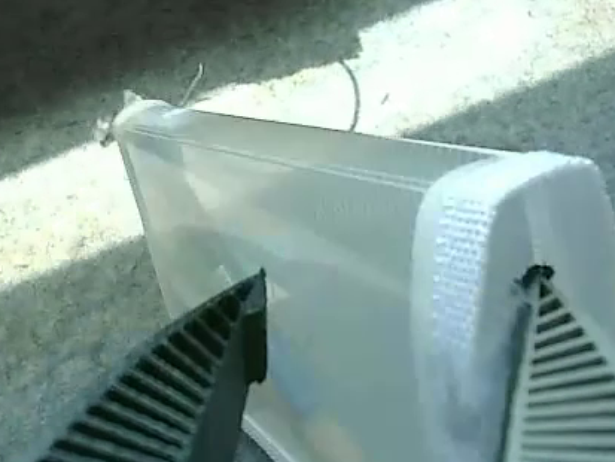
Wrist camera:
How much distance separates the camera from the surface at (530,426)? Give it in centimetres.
8.5 cm
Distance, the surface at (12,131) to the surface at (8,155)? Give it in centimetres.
1.5 cm
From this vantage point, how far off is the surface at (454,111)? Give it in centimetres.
37.0 cm
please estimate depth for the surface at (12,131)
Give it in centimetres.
36.7 cm
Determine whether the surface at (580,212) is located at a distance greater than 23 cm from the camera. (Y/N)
N
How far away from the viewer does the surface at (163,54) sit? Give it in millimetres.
388 mm
